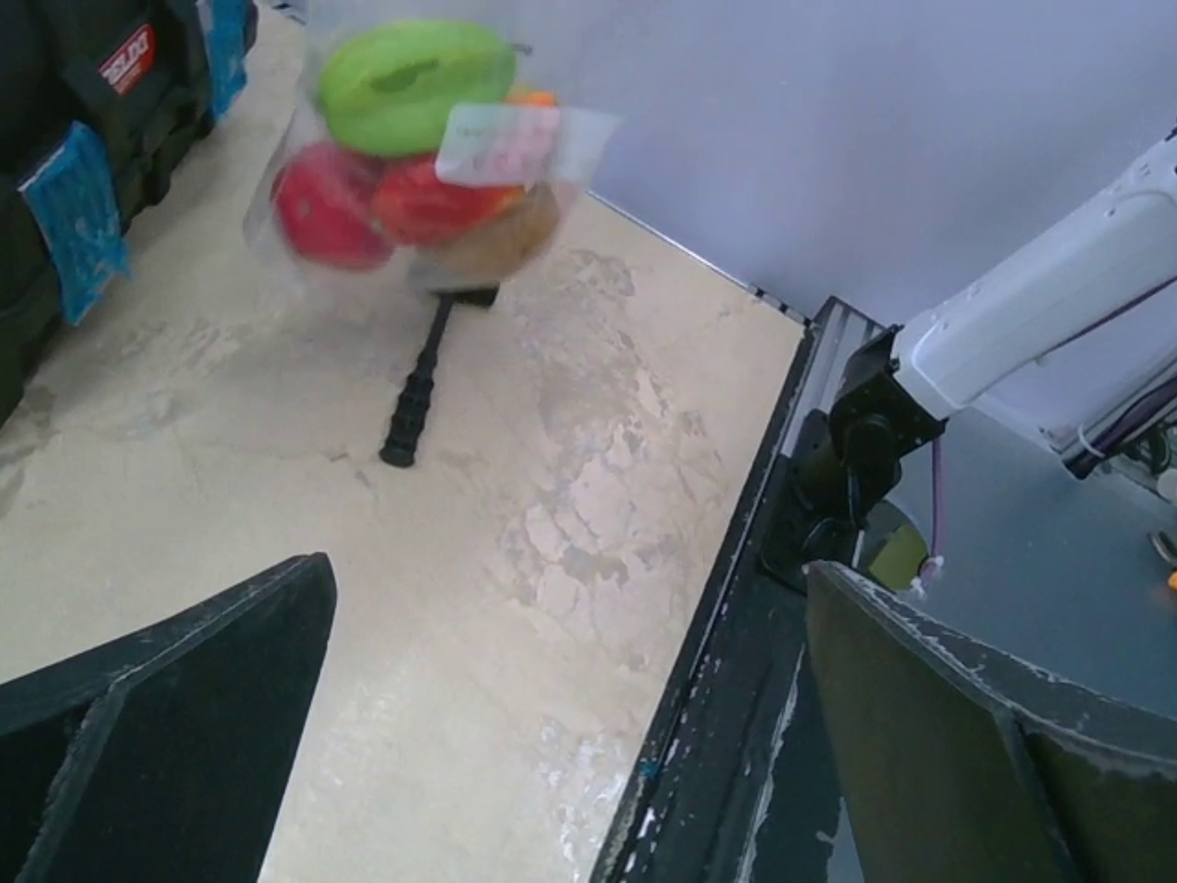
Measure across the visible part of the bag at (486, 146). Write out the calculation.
True span ≈ 17.7 cm
Edges: (280, 146), (604, 146)
Apparent span = 604 - 280 = 324 px
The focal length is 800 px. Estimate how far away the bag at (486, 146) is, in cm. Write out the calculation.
Distance from the camera = focal length · true span / apparent span = 800 · 17.7 / 324 = 43.7 cm
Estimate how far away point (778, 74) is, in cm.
73.4
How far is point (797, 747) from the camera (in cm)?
49.7
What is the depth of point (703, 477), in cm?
62.6
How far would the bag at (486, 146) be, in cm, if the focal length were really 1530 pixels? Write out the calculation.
Distance from the camera = focal length · true span / apparent span = 1530 · 17.7 / 324 = 83.6 cm
